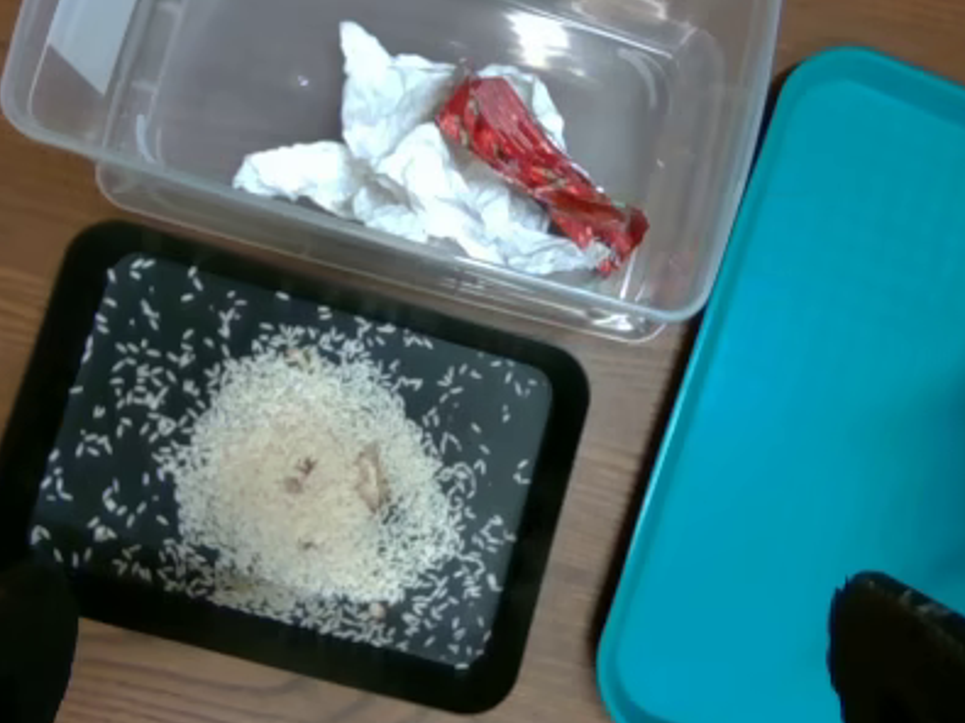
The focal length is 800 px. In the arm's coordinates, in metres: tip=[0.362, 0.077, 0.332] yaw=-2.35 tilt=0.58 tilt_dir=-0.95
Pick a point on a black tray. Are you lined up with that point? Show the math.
Black tray: at (414, 672)
Spot straight below the gripper: (385, 453)
Error right in the picture ≈ 0.017 m
Error up in the picture ≈ -0.115 m
Picture right, in the arm's axes = (cos(yaw), sin(yaw)) = (cos(-2.35), sin(-2.35)) = (-0.703, -0.711)
Picture up, in the arm's axes = (-sin(yaw), cos(yaw)) = (0.711, -0.703)
Move = error right * picture right + error up * picture up = 0.017 * (-0.703, -0.711) + (-0.115) * (0.711, -0.703) = (-0.094, 0.069) m
Target = tip + move = (0.362, 0.077) + (-0.094, 0.069) = (0.268, 0.146) m
Length of the move = sqrt((-0.094)^2 + 0.069^2) = 0.117 m
Lined up (within 0.02 m)? 0.117 >= 0.02, so no
